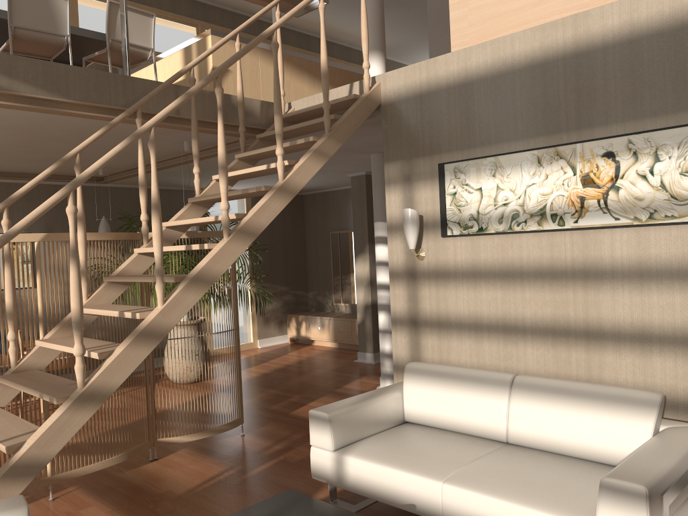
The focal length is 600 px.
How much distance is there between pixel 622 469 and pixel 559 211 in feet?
5.16

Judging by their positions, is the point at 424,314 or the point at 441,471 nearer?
the point at 441,471

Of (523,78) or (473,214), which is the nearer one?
(523,78)

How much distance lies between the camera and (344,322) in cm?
852

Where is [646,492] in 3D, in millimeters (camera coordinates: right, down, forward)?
(1067, 827, 2099)

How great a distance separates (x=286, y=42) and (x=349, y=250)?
3.56 metres

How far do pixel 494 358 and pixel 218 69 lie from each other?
239 centimetres

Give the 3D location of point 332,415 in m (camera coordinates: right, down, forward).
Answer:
(-0.06, 0.85, 3.22)

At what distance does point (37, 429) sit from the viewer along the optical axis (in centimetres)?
282

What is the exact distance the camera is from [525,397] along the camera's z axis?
310 centimetres

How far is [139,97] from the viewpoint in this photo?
13.4 ft

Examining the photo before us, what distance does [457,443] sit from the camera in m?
3.17

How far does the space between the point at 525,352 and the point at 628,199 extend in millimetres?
1069

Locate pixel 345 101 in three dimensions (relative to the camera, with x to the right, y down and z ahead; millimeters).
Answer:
(12, -1123, 4265)

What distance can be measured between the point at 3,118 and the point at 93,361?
3.91m

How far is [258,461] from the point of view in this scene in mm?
4176

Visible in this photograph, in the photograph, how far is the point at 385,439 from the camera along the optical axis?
3.29 m

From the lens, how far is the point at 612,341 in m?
3.24

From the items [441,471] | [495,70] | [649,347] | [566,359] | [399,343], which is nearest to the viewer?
[441,471]

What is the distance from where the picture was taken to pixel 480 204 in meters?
3.75

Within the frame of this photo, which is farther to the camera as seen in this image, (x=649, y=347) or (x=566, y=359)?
(x=566, y=359)

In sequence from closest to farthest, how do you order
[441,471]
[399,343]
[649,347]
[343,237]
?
[441,471] → [649,347] → [399,343] → [343,237]

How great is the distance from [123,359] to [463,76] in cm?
263
